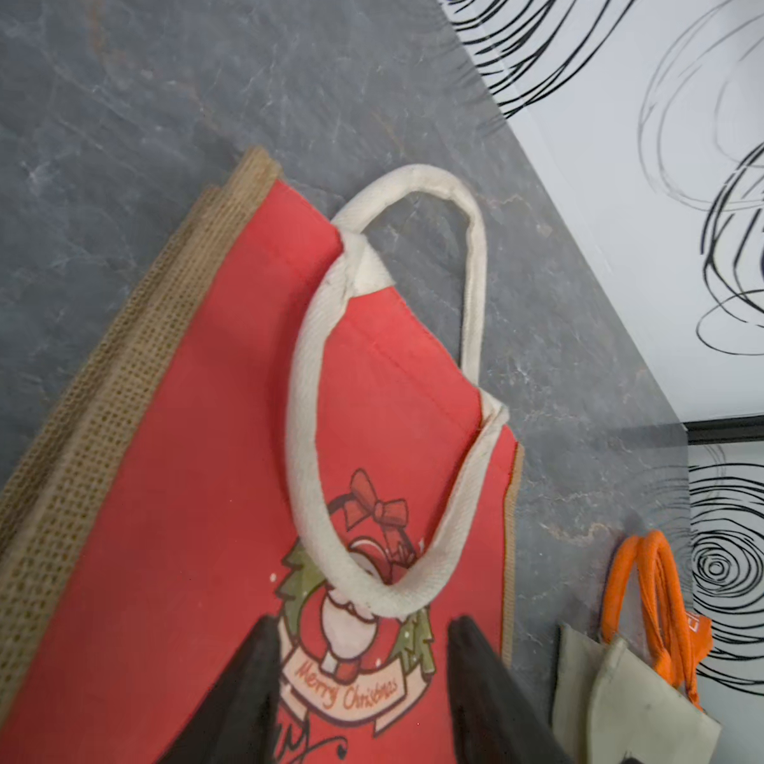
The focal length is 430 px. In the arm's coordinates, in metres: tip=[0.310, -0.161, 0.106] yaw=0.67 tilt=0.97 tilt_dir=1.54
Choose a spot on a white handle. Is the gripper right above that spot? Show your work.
White handle: at (308, 409)
Where the gripper would land: (213, 575)
Error right in the image ≈ 0.031 m
Error up in the image ≈ 0.057 m
Image right, in the arm's axes = (cos(yaw), sin(yaw)) = (cos(0.67), sin(0.67)) = (0.784, 0.621)
Image up, in the arm's axes = (-sin(yaw), cos(yaw)) = (-0.621, 0.784)
Move = error right × image right + error up × image up = 0.031 × (0.784, 0.621) + 0.057 × (-0.621, 0.784) = (-0.011, 0.064) m
Goal = tip + move = (0.310, -0.161) + (-0.011, 0.064) = (0.299, -0.097) m
Length of the move = √((-0.011)² + 0.064²) = 0.065 m
Lined up (within 0.02 m)? 0.065 ≥ 0.02, so no
